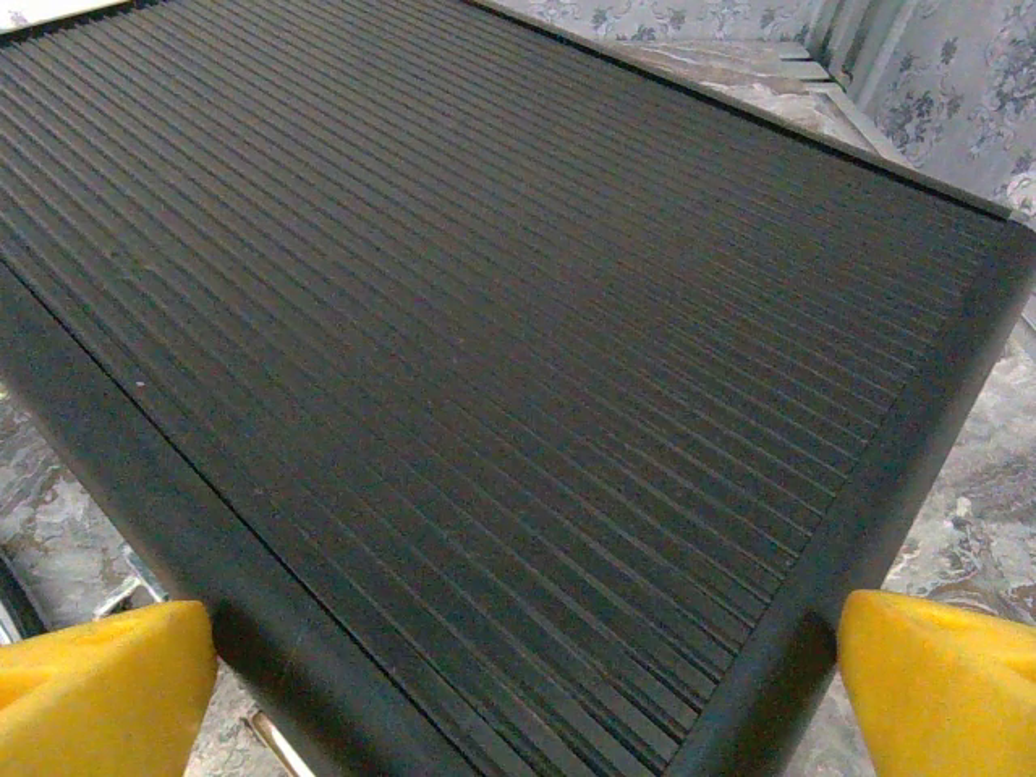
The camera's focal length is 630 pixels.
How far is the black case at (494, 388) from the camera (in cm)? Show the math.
Real size ~ 19.8 cm
Endpoints: (12, 388), (978, 388)
Size in pixels = 978 - 12 = 966 px
Distance = focal length * real size / size in pixels = 630 * 19.8 / 966 = 12.9 cm
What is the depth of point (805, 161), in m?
0.18
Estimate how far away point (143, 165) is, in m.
0.16
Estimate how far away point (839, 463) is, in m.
0.12
